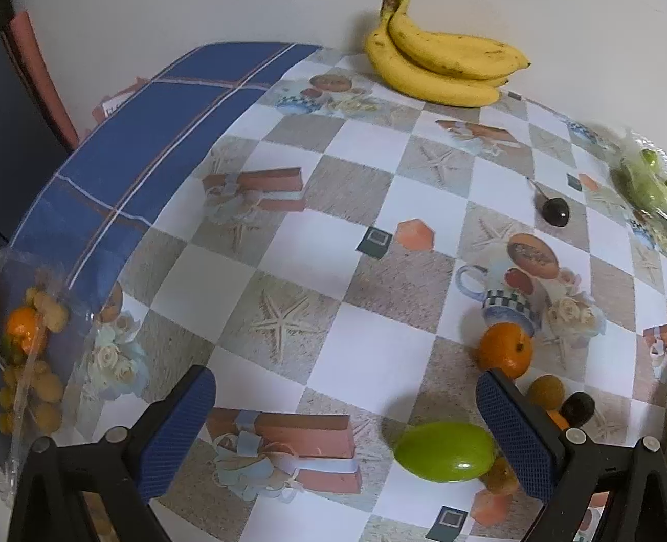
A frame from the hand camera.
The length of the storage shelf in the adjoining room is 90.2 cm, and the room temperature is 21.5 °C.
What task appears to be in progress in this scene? The gripper appears to be picking up or sorting fruit on a table.
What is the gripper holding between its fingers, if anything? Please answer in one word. Nothing
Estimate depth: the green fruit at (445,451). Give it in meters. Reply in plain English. Roughly 0.136 metres.
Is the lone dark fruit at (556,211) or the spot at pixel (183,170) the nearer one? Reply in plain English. Looks like the lone dark fruit at (556,211).
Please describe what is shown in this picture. An open two-fingered gripper is positioned above a table with a checkered, patterned cloth, on which bananas, a green fruit, an orange fruit and several small brown and dark fruits are lying.
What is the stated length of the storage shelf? The stated length of the storage shelf is 90.2 cm.
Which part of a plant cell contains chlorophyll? The chloroplast
